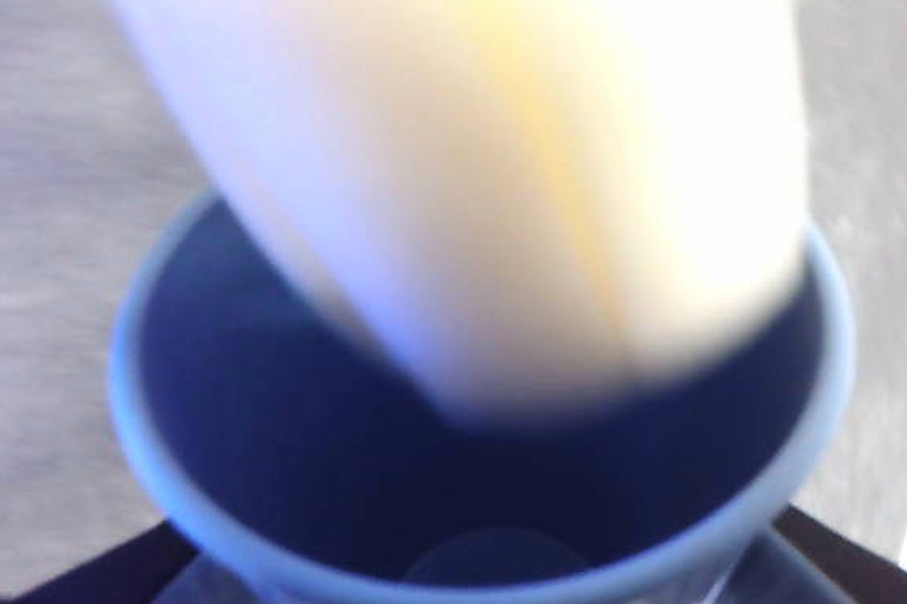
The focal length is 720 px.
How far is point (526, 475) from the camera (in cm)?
14.8
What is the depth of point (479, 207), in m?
0.12
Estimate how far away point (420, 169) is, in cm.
11.3
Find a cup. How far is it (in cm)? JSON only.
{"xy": [481, 539], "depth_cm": 16.1}
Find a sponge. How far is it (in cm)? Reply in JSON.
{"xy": [497, 154], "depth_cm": 11.4}
